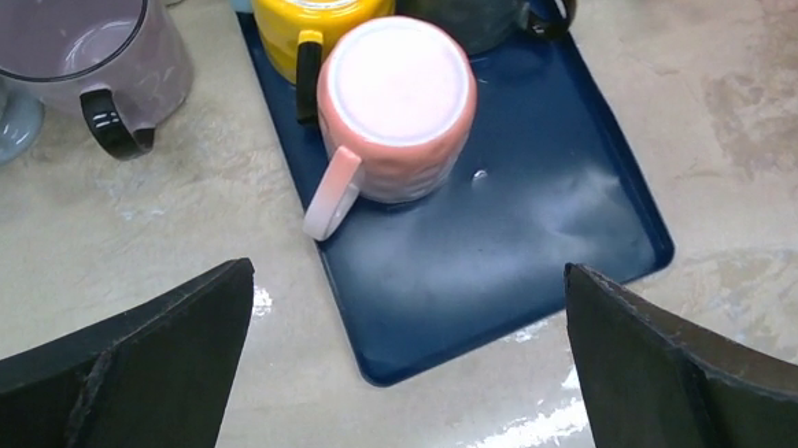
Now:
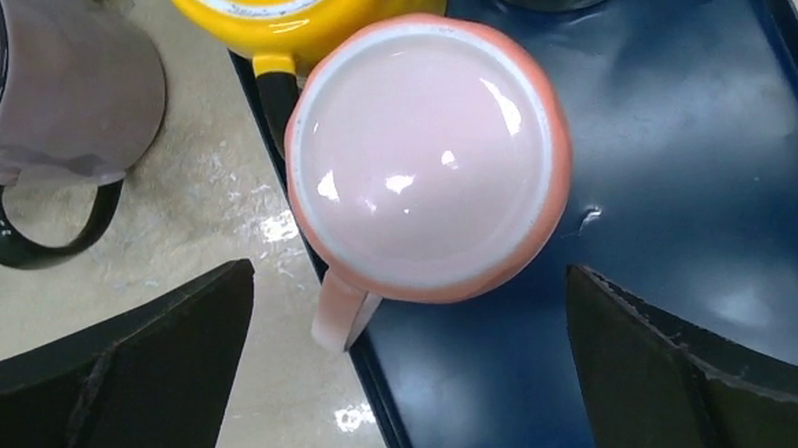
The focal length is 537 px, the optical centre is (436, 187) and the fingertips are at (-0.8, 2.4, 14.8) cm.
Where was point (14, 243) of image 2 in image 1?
[105, 134]
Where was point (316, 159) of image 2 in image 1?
[342, 76]
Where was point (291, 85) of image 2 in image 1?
[318, 50]
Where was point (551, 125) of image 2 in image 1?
[468, 76]
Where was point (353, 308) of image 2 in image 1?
[343, 185]
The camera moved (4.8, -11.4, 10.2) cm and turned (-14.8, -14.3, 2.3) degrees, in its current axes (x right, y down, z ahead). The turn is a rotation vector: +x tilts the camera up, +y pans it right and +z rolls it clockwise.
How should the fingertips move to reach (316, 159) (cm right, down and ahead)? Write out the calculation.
Same point in image 1: (342, 76)
Lens distortion: small
Without the rotation = (342, 76) rotated by (14.8, 14.3, -2.3) degrees = (468, -77)
Parallax in y = -77 - 159 = -236 px
Pixels from centre = -77 - 187 = -264 px
Depth = (focal length · move down - pixels from centre · move ahead) / parallax = (537 · (-11.4) - (-264) · 10.2) / (-236) = (-6121.8 - (-2692.8)) / (-236) = -3429 / (-236) = 14.5 cm
Right of the camera = (x - centre x) · depth / focal length = (316 - 436) · 14.5 / 537 = -3.2 cm
Down from the camera = (y - centre y) · depth / focal length = (159 - 187) · 14.5 / 537 = -0.8 cm
Offset = (right, down, depth) - fingertips = (-3.2, -0.8, 14.5) - (-0.8, 2.4, 14.8) = (-2.4, -3.2, -0.3) cm
Between the fingers? no
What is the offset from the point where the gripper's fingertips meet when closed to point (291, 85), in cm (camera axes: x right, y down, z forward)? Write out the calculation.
Same point in image 1: (318, 50)
Lens distortion: small
Without the rotation = (318, 50) rotated by (14.8, 14.3, -2.3) degrees = (441, -104)
Parallax in y = -104 - 85 = -189 px
Pixels from centre = -104 - 187 = -291 px
Depth = (focal length · move down - pixels from centre · move ahead) / parallax = (537 · (-11.4) - (-291) · 10.2) / (-189) = (-6121.8 - (-2968.2)) / (-189) = -3153.6 / (-189) = 16.7 cm
Right of the camera = (x - centre x) · depth / focal length = (291 - 436) · 16.7 / 537 = -4.5 cm
Down from the camera = (y - centre y) · depth / focal length = (85 - 187) · 16.7 / 537 = -3.2 cm
Offset = (right, down, depth) - fingertips = (-4.5, -3.2, 16.7) - (-0.8, 2.4, 14.8) = (-3.7, -5.6, 1.9) cm
Between the fingers? no
